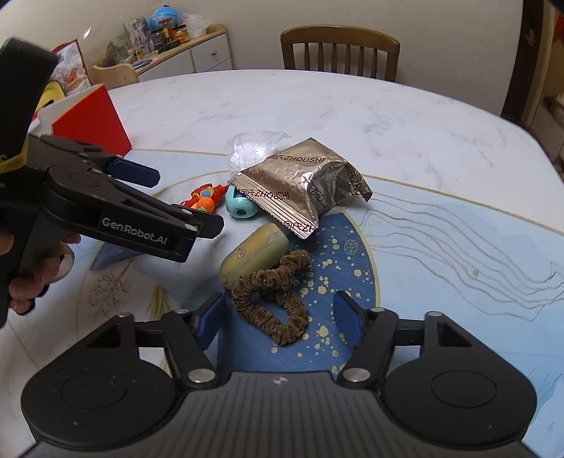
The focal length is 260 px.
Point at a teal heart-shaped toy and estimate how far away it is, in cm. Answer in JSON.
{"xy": [238, 204], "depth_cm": 20.2}
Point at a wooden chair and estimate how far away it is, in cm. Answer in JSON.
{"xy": [342, 36], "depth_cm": 73.6}
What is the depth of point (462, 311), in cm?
14.8
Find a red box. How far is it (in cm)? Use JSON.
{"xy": [92, 123], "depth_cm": 24.3}
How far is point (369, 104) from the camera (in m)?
0.332
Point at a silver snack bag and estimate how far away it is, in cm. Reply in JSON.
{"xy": [303, 187], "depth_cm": 17.7}
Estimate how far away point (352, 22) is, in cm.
75.1
